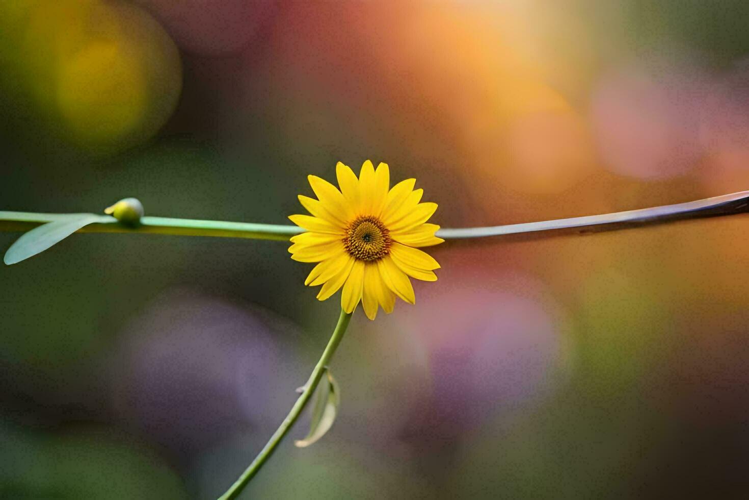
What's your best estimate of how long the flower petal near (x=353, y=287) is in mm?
It comes to about 16 millimeters.
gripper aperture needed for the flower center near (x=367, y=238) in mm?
It measures about 14 millimeters.
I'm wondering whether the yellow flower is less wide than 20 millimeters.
No.
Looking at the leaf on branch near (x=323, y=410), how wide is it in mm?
Around 8 millimeters across.
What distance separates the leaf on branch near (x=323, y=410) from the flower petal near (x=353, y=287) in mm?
Around 59 millimeters.
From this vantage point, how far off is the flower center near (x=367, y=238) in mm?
207 millimeters, roughly.
